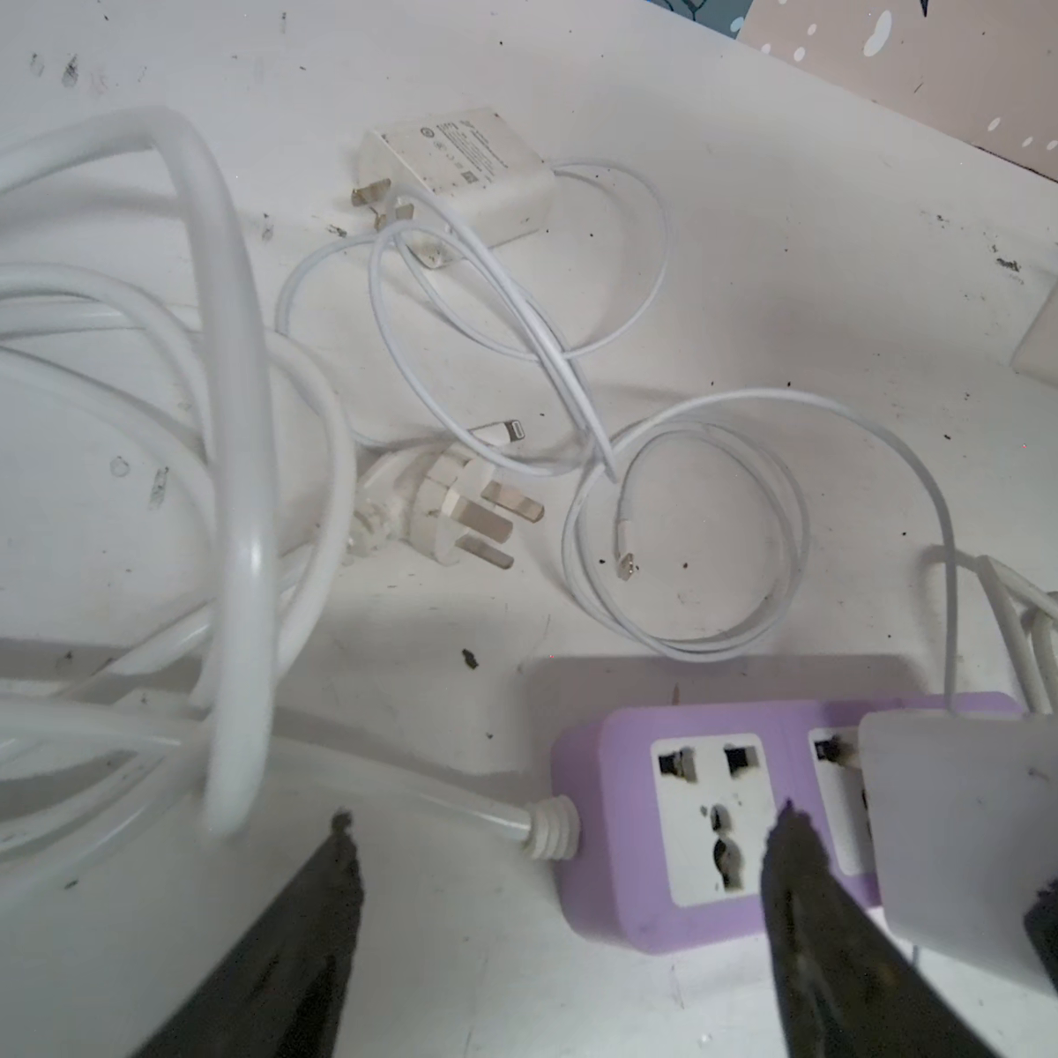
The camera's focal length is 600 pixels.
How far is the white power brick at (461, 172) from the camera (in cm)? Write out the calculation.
True size ~ 7.2 cm
Edge pixels: (359, 155), (555, 188)
Apparent size = sqrt((555 - 359)**2 + (188 - 155)**2) = 199 px
Distance from the camera = focal length * true size / apparent size = 600 * 7.2 / 199 = 21.7 cm
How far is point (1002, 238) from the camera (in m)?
0.444
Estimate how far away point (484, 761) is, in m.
0.160
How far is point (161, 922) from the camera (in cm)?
12.3
